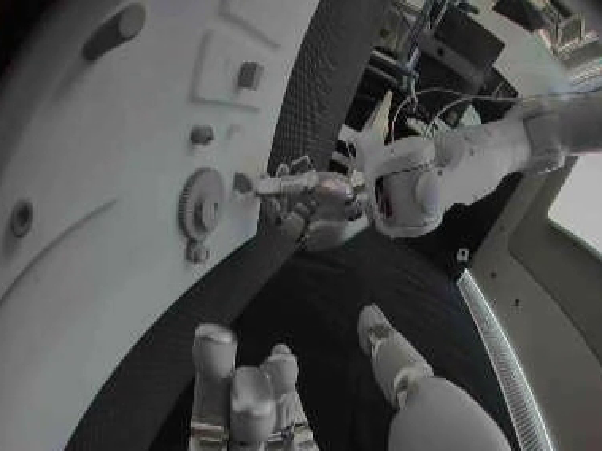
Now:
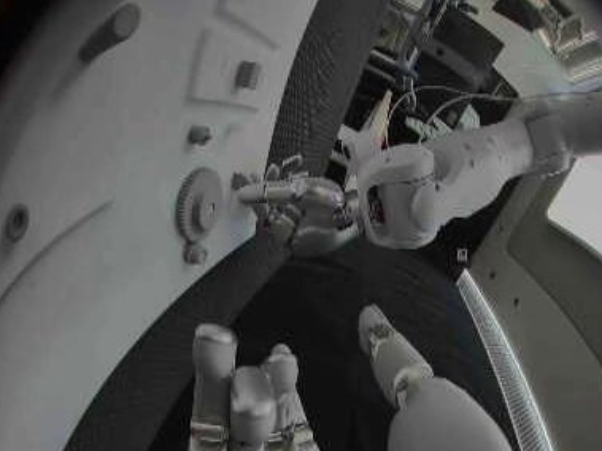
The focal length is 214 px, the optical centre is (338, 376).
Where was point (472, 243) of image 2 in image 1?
[473, 244]
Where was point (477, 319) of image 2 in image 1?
[477, 319]
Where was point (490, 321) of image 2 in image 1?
[490, 321]
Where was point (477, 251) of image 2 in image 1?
[477, 251]
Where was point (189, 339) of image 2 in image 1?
[190, 338]
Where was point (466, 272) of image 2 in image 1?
[466, 272]
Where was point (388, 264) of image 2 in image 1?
[388, 264]
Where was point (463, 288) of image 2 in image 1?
[463, 288]
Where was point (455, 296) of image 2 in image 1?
[455, 296]
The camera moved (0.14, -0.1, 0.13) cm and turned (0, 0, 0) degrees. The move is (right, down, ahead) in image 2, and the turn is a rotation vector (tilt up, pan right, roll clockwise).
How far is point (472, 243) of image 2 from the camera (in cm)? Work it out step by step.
In image 1: (473, 244)
Lens distortion: too large to triangulate
Depth by eye ≈ 219.8 cm
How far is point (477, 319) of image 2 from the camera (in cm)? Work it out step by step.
In image 1: (477, 319)
Lens distortion: too large to triangulate
Depth by eye ≈ 200.2 cm
